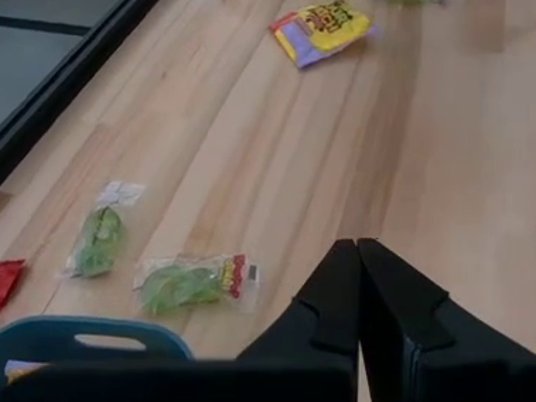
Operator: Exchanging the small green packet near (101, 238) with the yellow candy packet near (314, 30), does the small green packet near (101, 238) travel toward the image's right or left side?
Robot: right
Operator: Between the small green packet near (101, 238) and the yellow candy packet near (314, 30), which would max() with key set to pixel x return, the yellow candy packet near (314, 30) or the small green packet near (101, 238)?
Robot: the yellow candy packet
